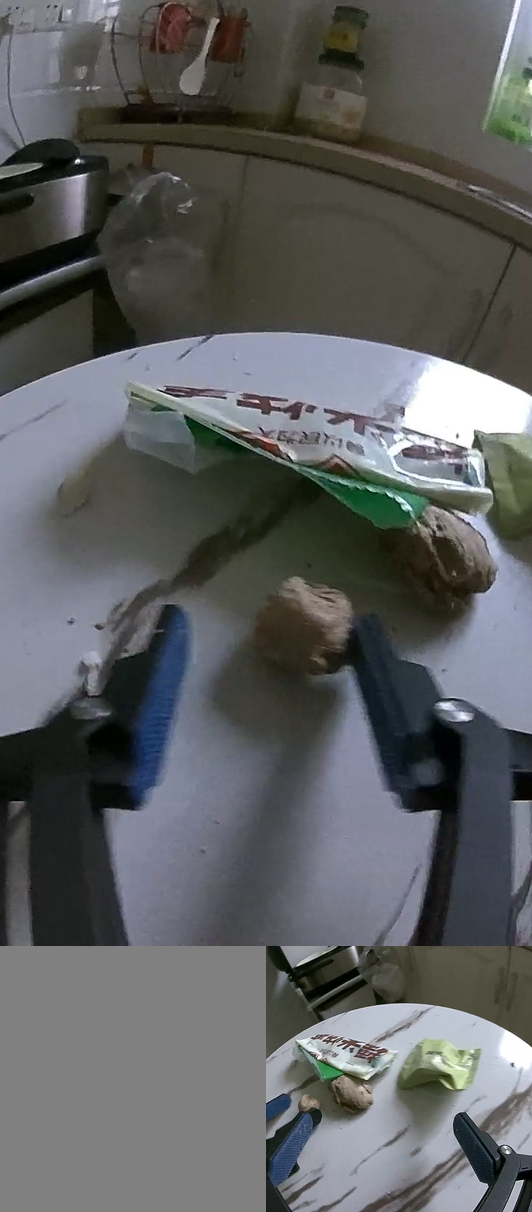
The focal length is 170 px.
Question: Quick one: point column 467, row 1132 nearer the lens than point column 377, row 1149?
Answer: yes

Question: farther from camera: point column 497, row 994 or the green packet at column 437, row 1064? Reply in plain English.
Answer: Point column 497, row 994, by depth.

Question: What is the Euclidean distance between the green packet at column 437, row 1064 and point column 401, row 1150 (centimetres)? Reply in plain English.
Answer: 8.1 cm or so.

Question: In terms of depth, which comes first from the camera: point column 352, row 1162 or point column 395, row 1088? Reply in plain English.
Answer: It looks like point column 352, row 1162 is nearer.

Question: how far away is point column 401, row 1150 from the camera in this shot
Measure in centimetres. Reply in plain English.
Answer: About 13.8 cm.

Question: What's the distance from my viewpoint to point column 358, row 1204 (centimetres)? Reply in plain English.
Answer: Roughly 11.6 cm.

